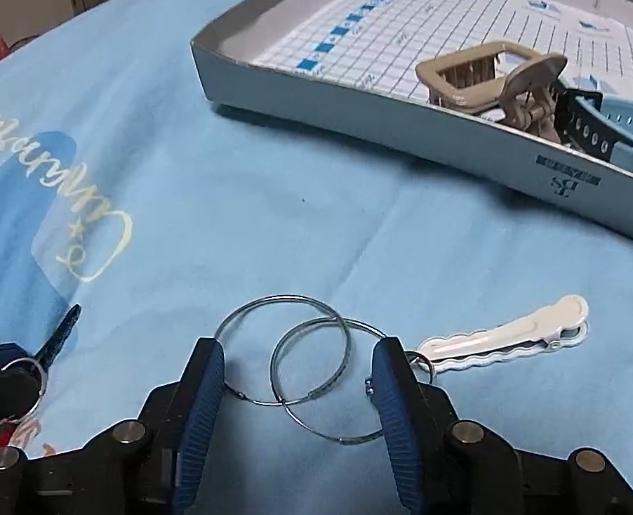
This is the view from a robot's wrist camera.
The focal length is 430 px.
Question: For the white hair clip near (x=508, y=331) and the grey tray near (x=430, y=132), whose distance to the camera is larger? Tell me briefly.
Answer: The grey tray is farther.

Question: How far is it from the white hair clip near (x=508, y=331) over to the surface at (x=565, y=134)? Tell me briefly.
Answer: Straight line: 0.093 m.

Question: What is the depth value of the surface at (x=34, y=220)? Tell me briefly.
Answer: Roughly 0.181 m.

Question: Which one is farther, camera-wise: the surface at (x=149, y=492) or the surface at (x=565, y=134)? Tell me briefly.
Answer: The surface at (x=565, y=134).

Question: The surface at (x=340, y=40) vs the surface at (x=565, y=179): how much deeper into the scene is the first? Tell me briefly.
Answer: Roughly 0.103 m farther from the camera.

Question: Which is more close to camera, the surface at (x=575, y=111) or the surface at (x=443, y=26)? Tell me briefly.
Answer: The surface at (x=575, y=111), I think.

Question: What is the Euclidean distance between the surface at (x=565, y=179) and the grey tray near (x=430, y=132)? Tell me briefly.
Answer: About 0.052 m, straight-line.

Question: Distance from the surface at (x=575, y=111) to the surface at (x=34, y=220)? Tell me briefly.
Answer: Approximately 0.251 m.

